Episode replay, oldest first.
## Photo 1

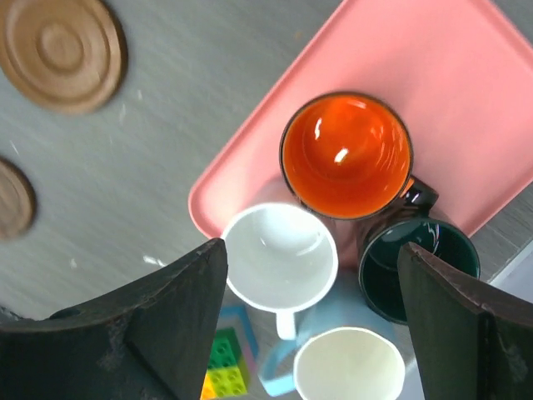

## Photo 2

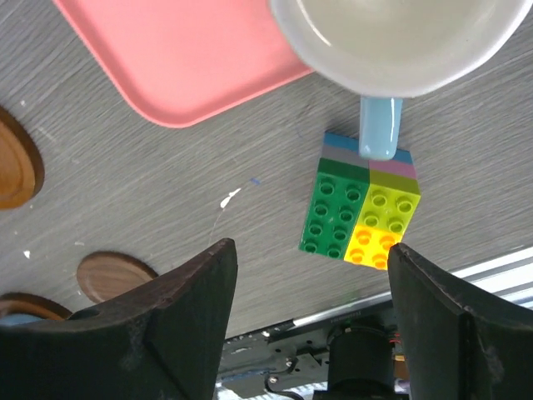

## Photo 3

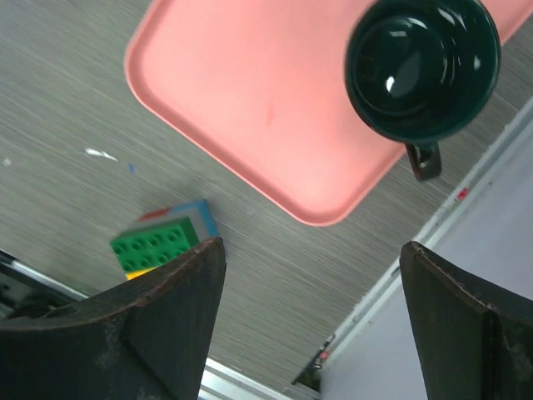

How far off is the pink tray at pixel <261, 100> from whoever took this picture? 298 millimetres
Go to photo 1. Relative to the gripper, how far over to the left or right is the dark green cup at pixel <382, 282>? 58 millimetres right
